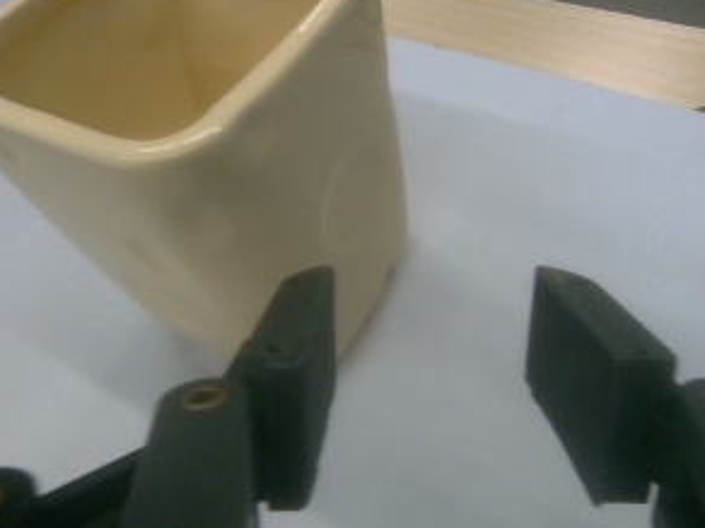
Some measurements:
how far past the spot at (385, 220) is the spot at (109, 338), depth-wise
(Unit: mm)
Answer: approximately 40 millimetres
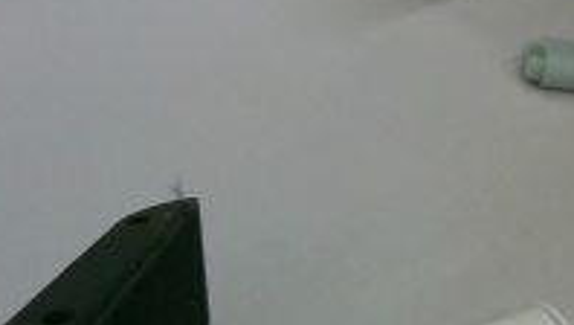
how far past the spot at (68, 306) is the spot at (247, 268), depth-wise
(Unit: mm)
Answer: approximately 122 millimetres
